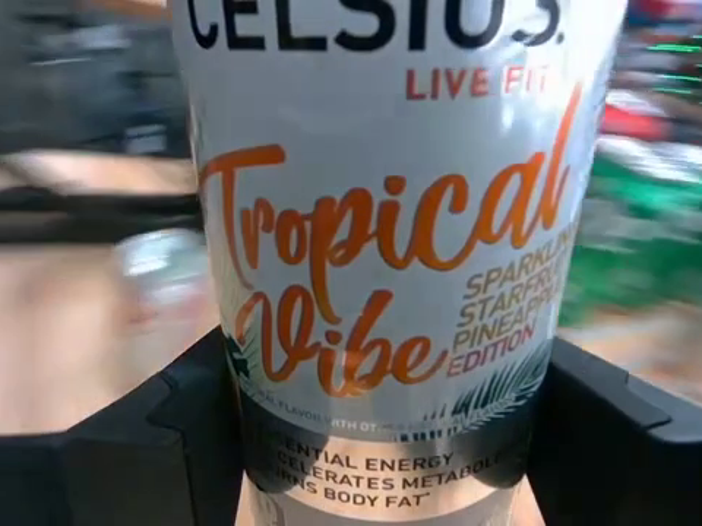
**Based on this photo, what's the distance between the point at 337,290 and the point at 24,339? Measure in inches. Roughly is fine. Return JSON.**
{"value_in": 17}

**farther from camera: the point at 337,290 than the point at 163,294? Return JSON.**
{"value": false}

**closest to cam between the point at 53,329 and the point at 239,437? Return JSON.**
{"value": "point at 239,437"}

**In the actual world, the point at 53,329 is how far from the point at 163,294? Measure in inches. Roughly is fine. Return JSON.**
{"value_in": 6}

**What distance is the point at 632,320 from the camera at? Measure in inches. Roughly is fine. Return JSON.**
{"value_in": 14}

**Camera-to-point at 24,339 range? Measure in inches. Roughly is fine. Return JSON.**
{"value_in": 15}

